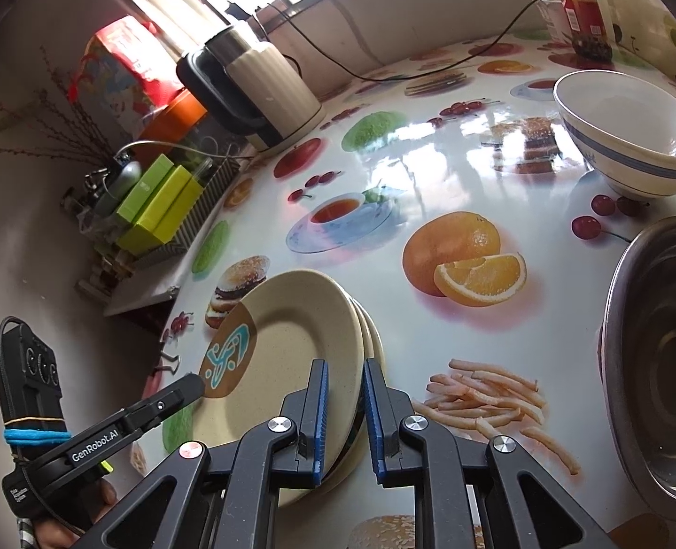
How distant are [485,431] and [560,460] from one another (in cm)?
4.2

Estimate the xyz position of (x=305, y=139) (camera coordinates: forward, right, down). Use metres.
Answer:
(0.421, -0.052, -0.214)

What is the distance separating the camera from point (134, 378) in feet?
2.725

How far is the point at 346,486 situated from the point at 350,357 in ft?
0.257

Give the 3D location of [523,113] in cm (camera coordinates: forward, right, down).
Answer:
(20.1, 17.3, -15.6)

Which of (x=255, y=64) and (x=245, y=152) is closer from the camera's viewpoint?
(x=255, y=64)

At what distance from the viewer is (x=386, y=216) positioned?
0.221 metres

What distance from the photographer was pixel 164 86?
18.32 inches

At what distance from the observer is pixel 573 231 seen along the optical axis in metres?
0.128

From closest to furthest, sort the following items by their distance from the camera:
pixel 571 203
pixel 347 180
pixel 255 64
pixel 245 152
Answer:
pixel 571 203 < pixel 347 180 < pixel 255 64 < pixel 245 152

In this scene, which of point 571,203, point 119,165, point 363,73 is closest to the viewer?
point 571,203

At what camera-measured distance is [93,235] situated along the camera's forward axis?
0.641m

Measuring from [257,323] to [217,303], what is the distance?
0.467 ft

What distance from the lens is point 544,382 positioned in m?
0.102

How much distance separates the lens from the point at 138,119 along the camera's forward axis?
0.478 m

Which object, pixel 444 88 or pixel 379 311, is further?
pixel 444 88

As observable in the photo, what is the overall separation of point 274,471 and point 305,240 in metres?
0.219

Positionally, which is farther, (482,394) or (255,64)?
(255,64)

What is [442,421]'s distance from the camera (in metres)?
0.120

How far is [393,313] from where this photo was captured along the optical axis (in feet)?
0.557

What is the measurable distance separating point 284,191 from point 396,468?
33.2cm

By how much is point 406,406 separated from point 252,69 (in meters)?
0.462

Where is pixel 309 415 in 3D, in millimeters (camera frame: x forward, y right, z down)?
(79, -9, 42)
